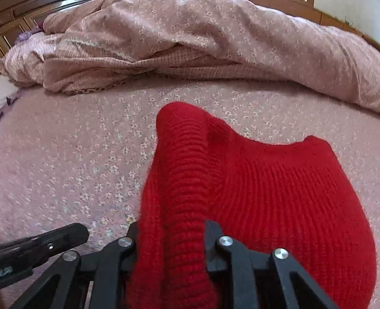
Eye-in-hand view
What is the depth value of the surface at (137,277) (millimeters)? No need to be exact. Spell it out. sixty-five millimetres
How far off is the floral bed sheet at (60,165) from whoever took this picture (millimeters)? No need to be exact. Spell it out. two hundred twenty-three millimetres
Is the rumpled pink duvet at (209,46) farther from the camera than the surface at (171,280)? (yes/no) yes
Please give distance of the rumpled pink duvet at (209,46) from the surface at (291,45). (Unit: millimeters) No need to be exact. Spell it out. one hundred fifty-nine millimetres
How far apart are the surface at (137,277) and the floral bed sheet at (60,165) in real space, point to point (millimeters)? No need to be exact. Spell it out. two hundred thirty-six millimetres
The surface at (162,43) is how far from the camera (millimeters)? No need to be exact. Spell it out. two hundred seventy-six millimetres
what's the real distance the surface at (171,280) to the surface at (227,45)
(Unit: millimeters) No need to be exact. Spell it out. three hundred twenty-six millimetres
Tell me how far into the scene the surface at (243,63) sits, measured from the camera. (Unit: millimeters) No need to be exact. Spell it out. two hundred ninety-one millimetres
